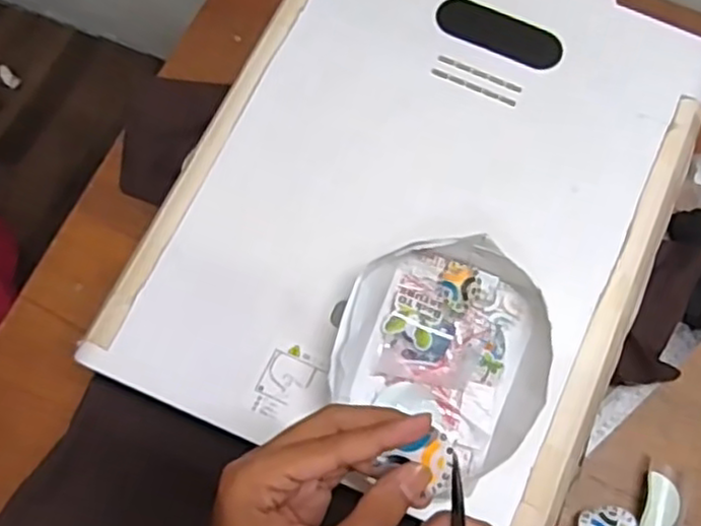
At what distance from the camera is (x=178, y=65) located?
0.871 meters

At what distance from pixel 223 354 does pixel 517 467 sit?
0.249 meters

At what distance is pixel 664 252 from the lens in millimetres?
708

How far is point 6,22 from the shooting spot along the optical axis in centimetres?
188.0

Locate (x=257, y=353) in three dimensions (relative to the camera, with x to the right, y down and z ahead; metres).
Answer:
(-0.073, 0.073, 0.578)

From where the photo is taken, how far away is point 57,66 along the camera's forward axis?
1822 mm

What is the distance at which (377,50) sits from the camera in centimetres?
65.6

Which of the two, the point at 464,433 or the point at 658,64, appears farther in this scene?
the point at 658,64

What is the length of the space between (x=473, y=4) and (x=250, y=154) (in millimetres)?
254

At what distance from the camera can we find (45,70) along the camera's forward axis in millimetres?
1839

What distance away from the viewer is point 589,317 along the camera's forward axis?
0.566 meters

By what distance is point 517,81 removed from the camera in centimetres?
63.8

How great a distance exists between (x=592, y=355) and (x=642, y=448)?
19.8 cm

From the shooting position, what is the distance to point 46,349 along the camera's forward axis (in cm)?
75.2

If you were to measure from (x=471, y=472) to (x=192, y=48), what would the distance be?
0.614 m

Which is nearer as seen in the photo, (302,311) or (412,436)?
(412,436)

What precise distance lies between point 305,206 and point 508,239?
0.176 meters

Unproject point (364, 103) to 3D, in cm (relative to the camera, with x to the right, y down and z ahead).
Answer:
(1.4, -14.4, 64.4)

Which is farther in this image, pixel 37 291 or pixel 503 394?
pixel 37 291

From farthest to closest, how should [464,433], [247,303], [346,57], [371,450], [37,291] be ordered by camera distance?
[37,291]
[346,57]
[247,303]
[464,433]
[371,450]

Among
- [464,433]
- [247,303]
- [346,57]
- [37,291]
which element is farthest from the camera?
[37,291]

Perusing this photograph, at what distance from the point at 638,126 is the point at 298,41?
0.318m

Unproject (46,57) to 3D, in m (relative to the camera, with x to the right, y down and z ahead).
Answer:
(-0.733, -0.500, 1.834)
